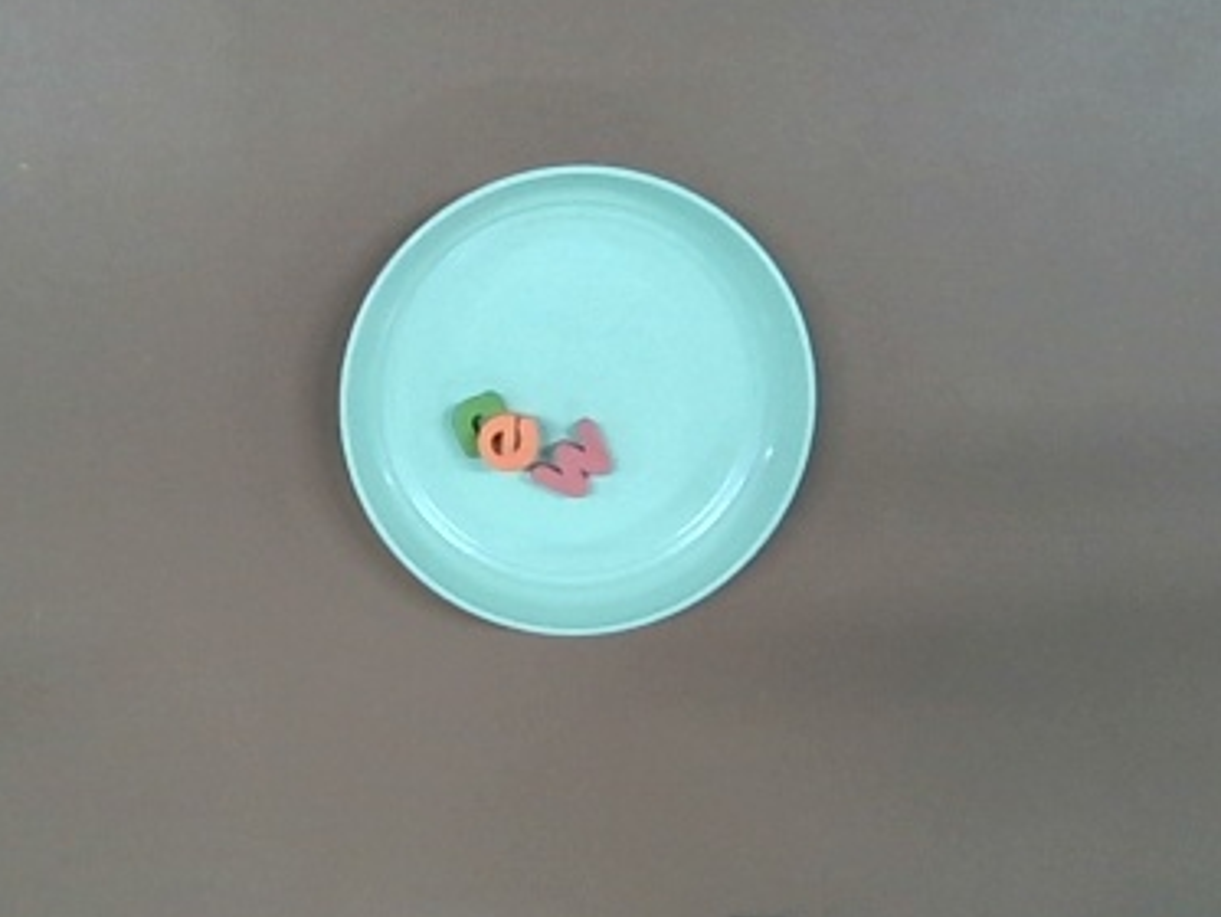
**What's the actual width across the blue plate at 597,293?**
It's about 197 mm across.

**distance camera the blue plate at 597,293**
Depth: 535 mm.

